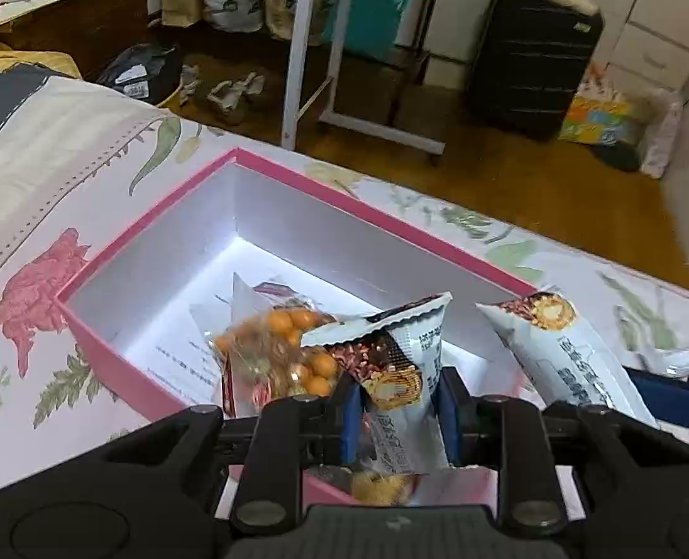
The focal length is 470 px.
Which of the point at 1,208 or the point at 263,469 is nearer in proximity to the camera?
the point at 263,469

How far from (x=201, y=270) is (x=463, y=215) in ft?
1.02

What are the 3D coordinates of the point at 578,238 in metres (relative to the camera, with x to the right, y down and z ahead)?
(0.678, -0.119, 1.244)

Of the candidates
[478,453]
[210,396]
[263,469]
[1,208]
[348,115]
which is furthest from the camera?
[348,115]

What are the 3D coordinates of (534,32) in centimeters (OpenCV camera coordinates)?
(56.9, -76.6, 122.2)

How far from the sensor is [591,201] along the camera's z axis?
4.482ft

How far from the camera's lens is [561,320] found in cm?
17.4

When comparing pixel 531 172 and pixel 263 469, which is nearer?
pixel 263 469

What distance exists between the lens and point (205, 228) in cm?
41.3

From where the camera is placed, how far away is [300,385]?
0.29 meters

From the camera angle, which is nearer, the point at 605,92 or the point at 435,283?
the point at 435,283

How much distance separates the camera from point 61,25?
0.77 m

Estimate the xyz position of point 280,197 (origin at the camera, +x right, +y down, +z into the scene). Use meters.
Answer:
(-0.057, -0.072, 0.406)

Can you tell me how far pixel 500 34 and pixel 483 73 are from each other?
154 mm

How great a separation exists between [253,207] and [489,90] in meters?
1.28

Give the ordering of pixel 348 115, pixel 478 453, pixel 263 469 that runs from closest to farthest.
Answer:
pixel 263 469 → pixel 478 453 → pixel 348 115

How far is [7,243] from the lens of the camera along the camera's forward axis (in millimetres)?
438

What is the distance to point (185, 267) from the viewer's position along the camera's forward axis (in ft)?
1.35

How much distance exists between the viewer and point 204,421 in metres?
0.10

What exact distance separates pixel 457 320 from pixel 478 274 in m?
0.06

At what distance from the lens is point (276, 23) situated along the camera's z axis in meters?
1.35

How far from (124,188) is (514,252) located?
1.530 ft

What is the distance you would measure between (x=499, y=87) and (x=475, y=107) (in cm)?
11.5
